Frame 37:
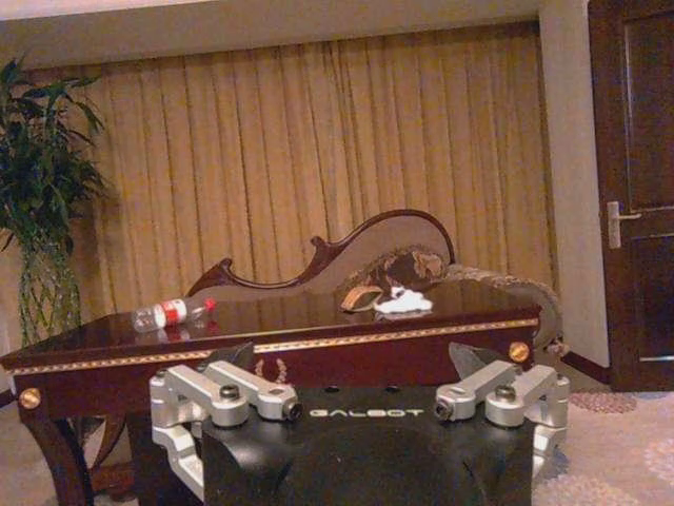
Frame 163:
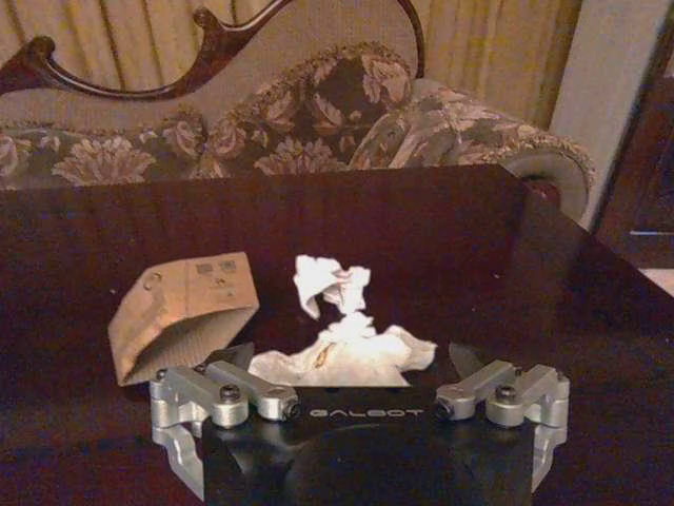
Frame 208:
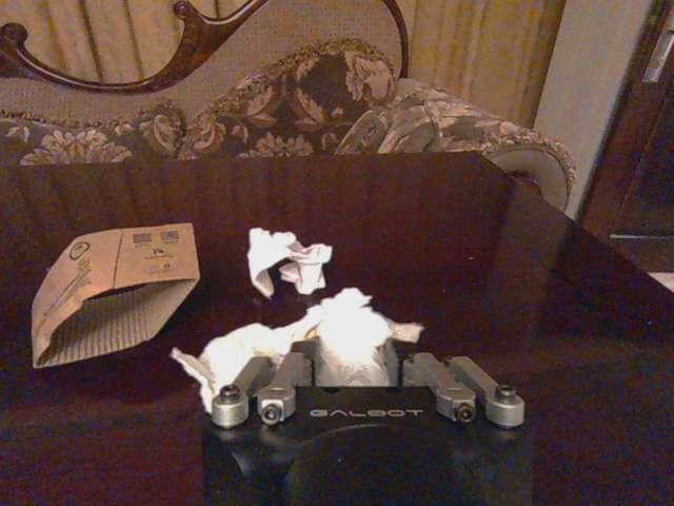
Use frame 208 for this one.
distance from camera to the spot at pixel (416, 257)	33 cm
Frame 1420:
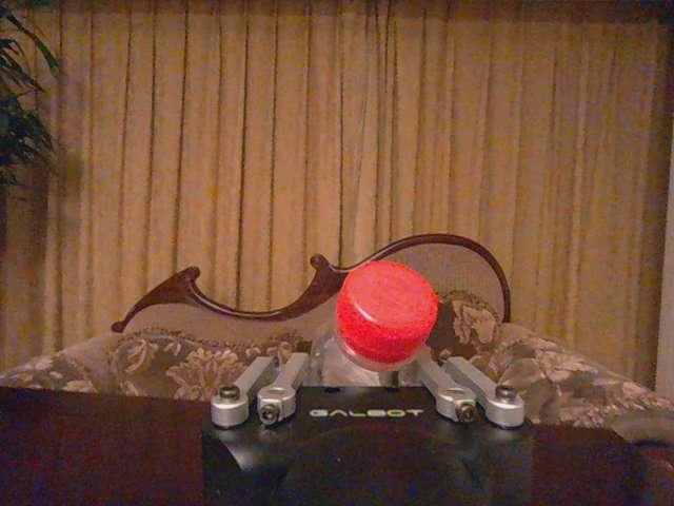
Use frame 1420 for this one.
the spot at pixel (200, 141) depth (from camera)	228 cm
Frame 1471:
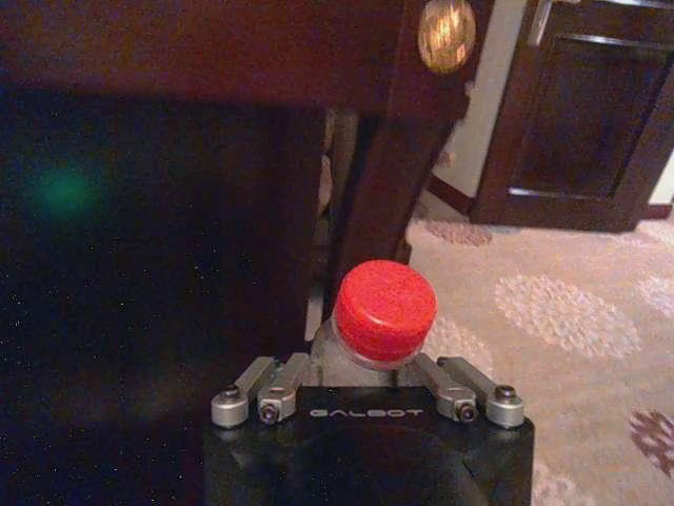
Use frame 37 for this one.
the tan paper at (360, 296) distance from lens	98 cm
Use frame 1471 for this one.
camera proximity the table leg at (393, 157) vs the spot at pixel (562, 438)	The table leg at (393, 157)
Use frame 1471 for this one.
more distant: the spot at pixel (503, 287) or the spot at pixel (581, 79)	The spot at pixel (581, 79)
